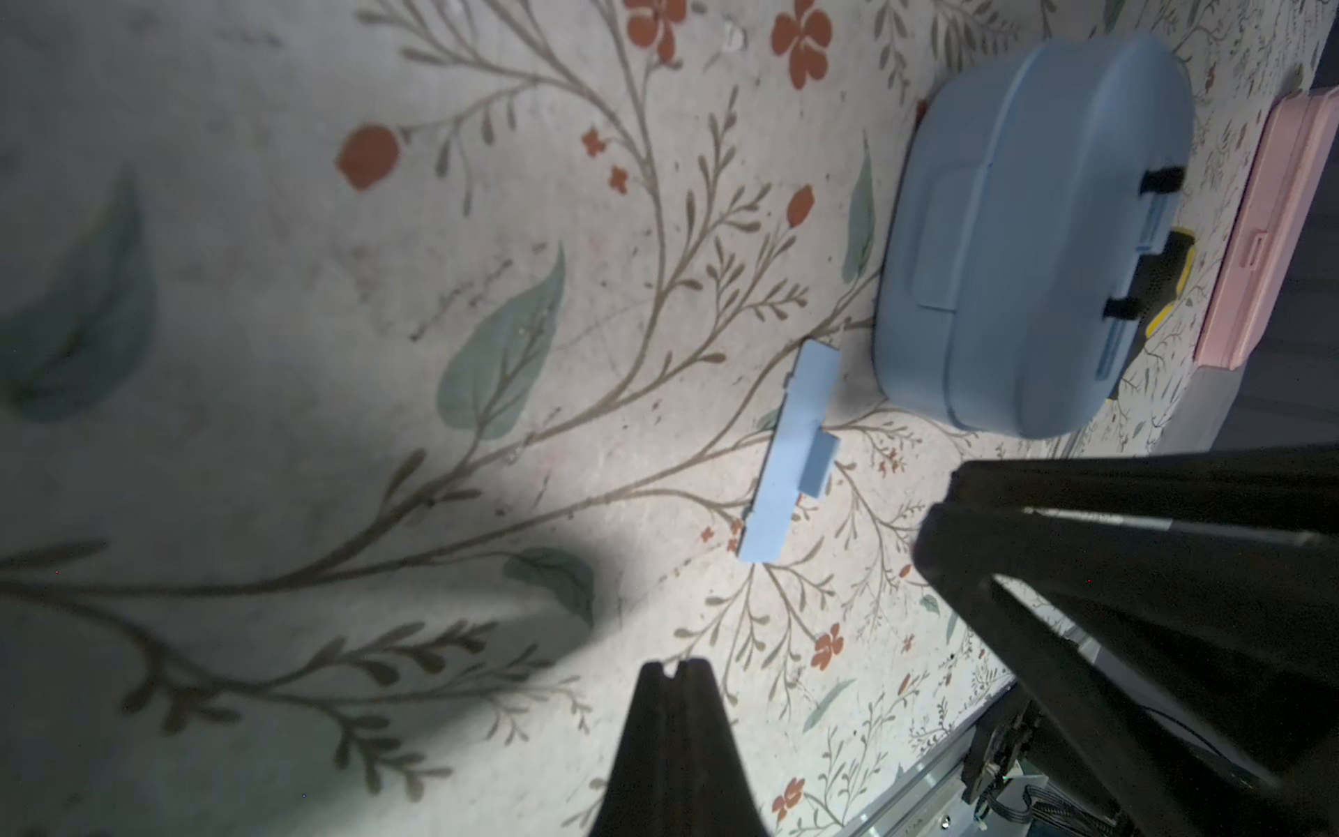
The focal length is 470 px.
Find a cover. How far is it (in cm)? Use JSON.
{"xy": [790, 449], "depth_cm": 12.4}
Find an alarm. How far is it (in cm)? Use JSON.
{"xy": [1015, 240], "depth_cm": 10.0}
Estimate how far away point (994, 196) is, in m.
0.102
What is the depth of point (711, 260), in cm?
9.4
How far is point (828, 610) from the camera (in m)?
0.159
